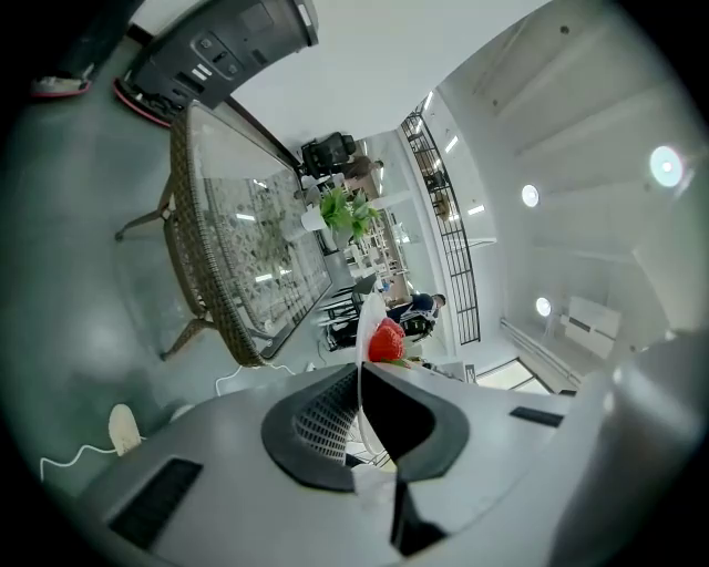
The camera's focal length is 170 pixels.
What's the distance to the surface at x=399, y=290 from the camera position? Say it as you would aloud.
Five hundred thirty-four centimetres.
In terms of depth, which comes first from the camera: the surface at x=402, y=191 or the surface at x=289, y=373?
The surface at x=289, y=373.
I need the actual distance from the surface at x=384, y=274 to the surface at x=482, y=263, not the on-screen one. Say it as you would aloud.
Three hundred twenty centimetres.
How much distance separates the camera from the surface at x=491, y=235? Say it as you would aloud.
Four hundred thirty-six centimetres.
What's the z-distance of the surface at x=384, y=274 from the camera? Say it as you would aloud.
Four hundred ninety-two centimetres.
